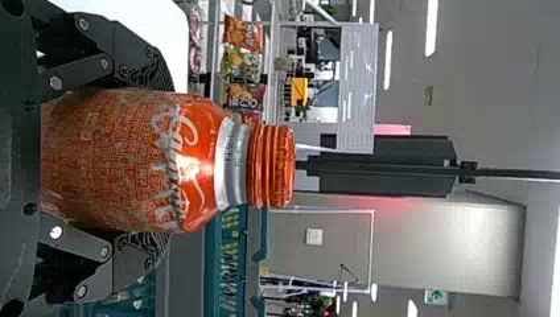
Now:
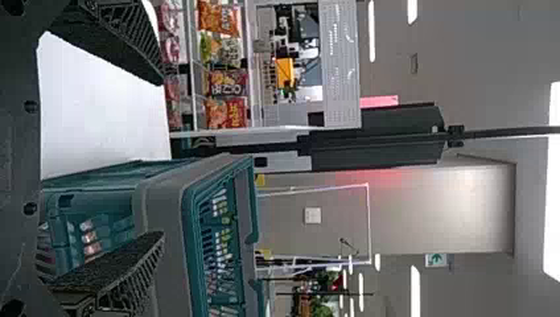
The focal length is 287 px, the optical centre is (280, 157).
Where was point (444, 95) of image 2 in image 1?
[456, 130]
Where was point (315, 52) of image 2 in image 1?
[330, 74]
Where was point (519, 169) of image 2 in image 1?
[530, 213]
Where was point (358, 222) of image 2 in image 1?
[360, 249]
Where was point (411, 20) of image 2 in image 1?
[428, 53]
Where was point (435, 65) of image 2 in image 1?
[449, 99]
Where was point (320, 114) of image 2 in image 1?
[332, 136]
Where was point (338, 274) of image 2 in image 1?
[332, 300]
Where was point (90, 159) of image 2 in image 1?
hidden
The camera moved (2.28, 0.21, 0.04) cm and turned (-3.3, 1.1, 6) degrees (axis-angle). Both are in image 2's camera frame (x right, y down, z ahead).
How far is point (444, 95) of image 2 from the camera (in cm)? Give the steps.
In image 1: (456, 130)
Lens distortion: small
Without the rotation = (456, 130) rotated by (3.3, -1.1, -6) degrees = (445, 96)
Shift in x = 445 - 444 = 1 px, too small to triangulate
Estimated depth ≈ 323.1 cm
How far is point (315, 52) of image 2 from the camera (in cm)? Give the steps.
In image 1: (330, 74)
Lens distortion: small
Without the rotation = (330, 74) rotated by (3.3, -1.1, -6) degrees = (315, 51)
Shift in y = 51 - 52 = -1 px, too small to triangulate
Estimated depth ≈ 845.6 cm
